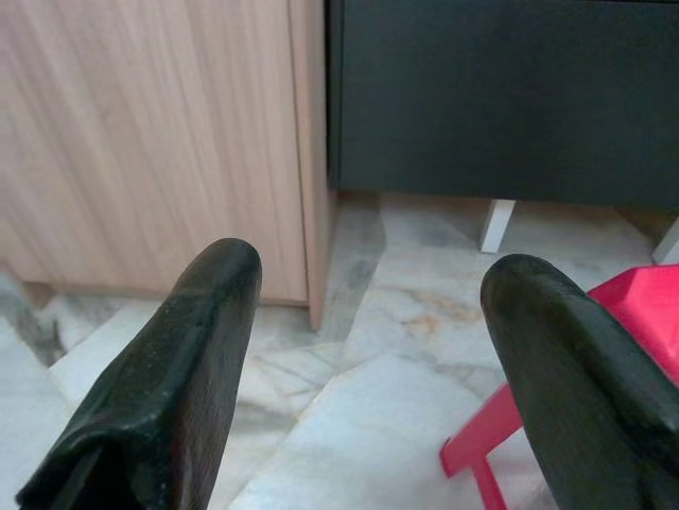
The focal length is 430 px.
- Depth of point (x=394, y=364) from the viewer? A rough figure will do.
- Around 32 inches
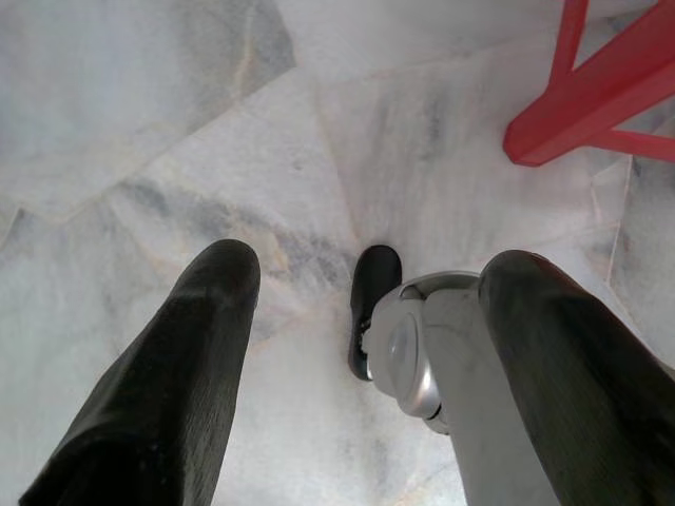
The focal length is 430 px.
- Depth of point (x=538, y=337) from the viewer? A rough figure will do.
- Around 3 inches
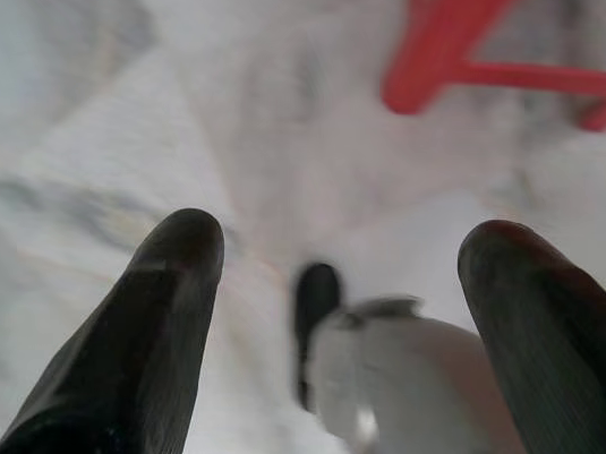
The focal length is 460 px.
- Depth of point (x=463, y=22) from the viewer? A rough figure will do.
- Around 18 inches
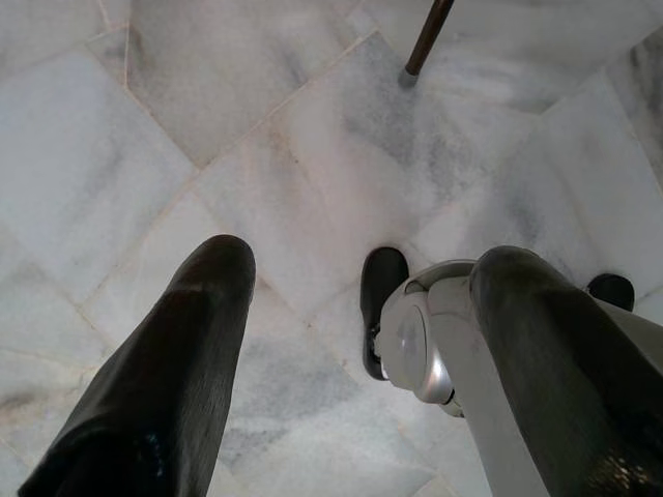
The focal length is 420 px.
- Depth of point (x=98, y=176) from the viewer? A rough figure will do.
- Around 25 inches
